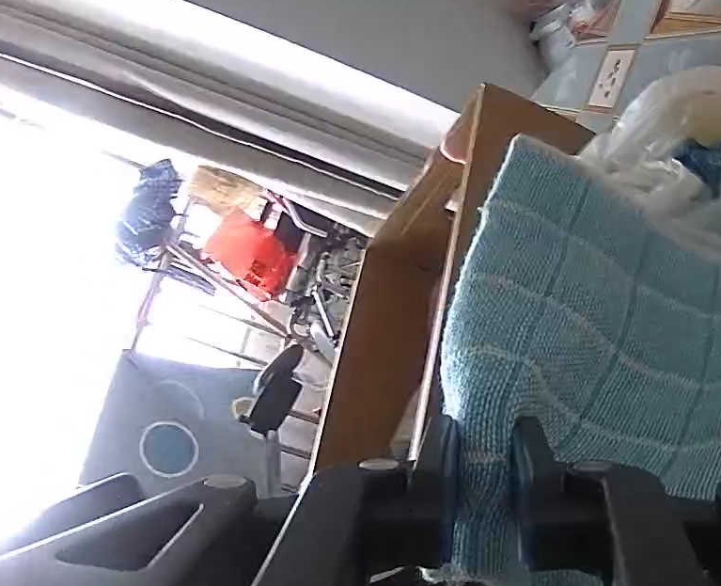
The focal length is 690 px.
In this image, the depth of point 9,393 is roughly 2535 mm.
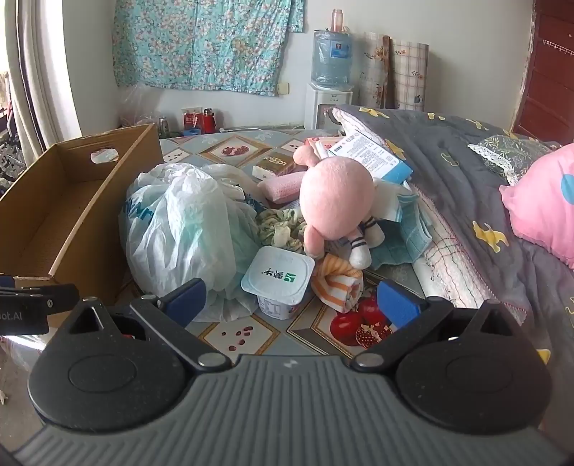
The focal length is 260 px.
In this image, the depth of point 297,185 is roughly 400 mm.
